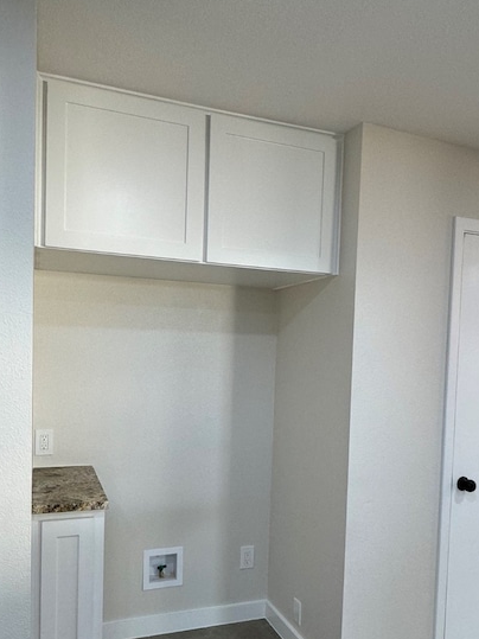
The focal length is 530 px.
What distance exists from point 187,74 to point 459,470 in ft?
6.42

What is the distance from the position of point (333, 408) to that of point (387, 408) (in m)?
0.22

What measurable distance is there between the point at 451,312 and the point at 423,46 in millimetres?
1075

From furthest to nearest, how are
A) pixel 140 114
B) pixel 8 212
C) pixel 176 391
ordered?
pixel 176 391
pixel 140 114
pixel 8 212

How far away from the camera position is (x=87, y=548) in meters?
1.88

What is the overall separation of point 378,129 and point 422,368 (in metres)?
1.00

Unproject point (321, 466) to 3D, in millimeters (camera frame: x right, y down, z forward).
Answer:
(371, 665, 2336)

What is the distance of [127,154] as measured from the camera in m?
2.06

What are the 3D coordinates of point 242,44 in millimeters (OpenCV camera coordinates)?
(11, -833, 1759)

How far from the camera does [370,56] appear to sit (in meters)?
1.78

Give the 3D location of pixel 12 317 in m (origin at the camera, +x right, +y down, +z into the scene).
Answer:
(-0.57, 0.00, 1.38)

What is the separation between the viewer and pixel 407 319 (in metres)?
2.28

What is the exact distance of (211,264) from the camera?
7.12 ft

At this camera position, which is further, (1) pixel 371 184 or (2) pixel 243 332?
(2) pixel 243 332

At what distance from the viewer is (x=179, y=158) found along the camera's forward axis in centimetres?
213

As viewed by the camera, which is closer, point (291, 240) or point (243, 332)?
point (291, 240)

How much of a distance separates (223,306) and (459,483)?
1.41 metres

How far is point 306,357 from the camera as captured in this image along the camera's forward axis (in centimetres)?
254

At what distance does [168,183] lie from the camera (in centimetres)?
210

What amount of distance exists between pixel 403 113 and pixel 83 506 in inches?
74.6

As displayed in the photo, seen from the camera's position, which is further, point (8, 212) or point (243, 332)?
point (243, 332)

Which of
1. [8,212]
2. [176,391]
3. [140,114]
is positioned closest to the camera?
[8,212]

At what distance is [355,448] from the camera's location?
216 cm
